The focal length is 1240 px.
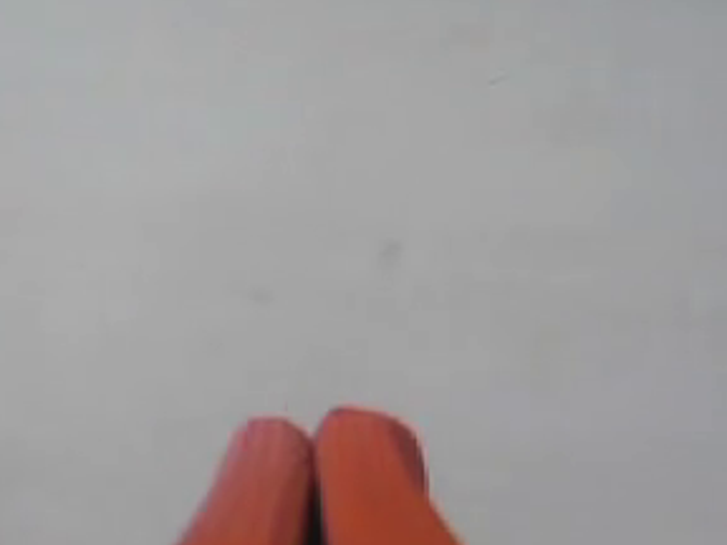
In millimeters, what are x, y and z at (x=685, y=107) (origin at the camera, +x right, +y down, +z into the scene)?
(147, -76, 570)

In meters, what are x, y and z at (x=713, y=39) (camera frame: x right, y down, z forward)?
(0.168, -0.112, 0.597)

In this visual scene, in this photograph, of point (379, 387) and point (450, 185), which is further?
point (450, 185)

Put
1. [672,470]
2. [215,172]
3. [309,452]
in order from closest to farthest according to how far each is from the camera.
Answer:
[309,452], [672,470], [215,172]

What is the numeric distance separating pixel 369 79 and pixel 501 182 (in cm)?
9.0

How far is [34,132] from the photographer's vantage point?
0.586 m

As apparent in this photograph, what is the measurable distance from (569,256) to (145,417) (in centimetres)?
18.5

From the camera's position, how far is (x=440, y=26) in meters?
0.613

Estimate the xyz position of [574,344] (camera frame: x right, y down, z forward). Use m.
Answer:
(0.083, 0.028, 0.497)

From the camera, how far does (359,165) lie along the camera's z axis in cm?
56.0

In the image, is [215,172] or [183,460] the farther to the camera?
[215,172]

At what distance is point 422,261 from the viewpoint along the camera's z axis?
0.526 m

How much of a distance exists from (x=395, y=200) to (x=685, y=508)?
178mm

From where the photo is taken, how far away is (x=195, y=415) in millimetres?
487

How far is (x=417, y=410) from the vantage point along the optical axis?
1.585 ft

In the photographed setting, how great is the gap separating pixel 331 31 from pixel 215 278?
159 millimetres

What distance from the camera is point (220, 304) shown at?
0.519 meters

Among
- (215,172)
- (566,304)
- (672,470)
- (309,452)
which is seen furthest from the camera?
(215,172)

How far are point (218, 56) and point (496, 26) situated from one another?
0.139m

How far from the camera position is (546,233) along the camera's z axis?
1.740 feet

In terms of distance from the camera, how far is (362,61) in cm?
60.0

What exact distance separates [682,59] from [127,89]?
26.7 centimetres

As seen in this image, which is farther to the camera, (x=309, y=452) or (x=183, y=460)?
(x=183, y=460)
